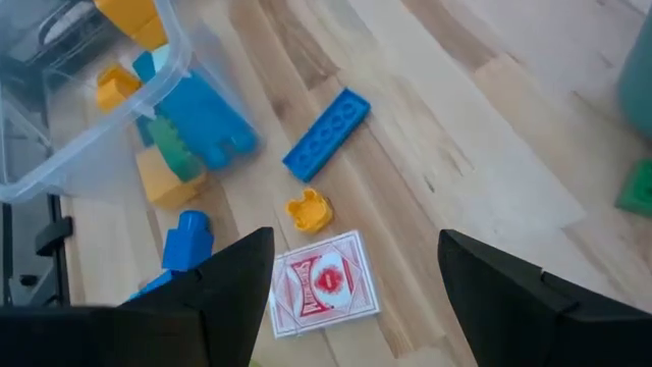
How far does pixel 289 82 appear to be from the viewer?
1.200 feet

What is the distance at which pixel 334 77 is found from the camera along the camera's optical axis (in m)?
0.347

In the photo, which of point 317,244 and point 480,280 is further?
point 317,244

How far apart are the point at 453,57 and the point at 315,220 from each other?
0.651 feet

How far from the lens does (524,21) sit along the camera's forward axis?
29.4 cm

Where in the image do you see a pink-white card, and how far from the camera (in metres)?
[325,283], 0.269 metres

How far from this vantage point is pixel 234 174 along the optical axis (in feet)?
1.165

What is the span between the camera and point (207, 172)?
1.181 ft

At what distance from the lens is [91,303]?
37.3 cm

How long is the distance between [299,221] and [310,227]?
0.013 m

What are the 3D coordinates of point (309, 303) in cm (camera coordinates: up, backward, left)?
(-9.6, -26.9, 1.4)

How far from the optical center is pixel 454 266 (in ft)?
0.309

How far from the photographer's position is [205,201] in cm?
35.9

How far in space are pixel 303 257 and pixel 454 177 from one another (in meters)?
0.144

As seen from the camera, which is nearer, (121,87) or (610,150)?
(610,150)

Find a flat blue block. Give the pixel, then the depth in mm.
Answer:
[326,133], 320 mm

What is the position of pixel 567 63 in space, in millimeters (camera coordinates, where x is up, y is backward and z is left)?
(100, -271, -200)

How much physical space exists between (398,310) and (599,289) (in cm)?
13.7

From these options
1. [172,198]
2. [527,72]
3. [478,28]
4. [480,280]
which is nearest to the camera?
[480,280]
